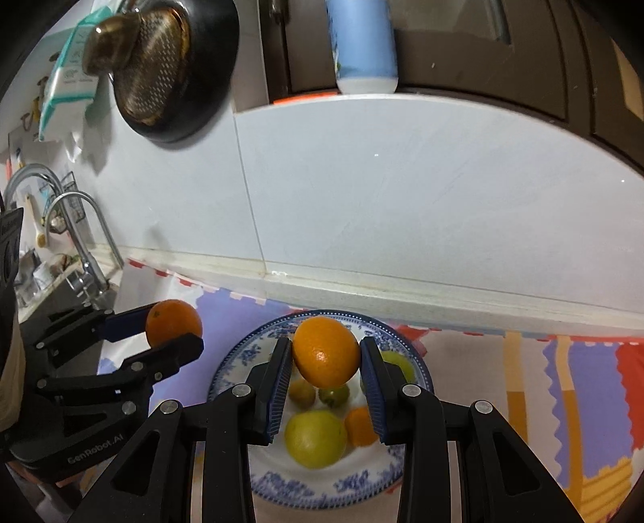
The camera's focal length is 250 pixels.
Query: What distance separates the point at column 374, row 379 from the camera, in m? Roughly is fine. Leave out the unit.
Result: 0.08
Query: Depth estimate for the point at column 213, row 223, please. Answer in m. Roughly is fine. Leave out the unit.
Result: 0.30
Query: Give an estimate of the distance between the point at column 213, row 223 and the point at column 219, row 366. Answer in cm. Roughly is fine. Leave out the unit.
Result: 18
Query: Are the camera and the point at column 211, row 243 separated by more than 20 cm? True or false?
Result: true
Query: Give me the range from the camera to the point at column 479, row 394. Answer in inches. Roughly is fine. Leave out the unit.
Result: 8
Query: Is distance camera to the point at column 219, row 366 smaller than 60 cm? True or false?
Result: true
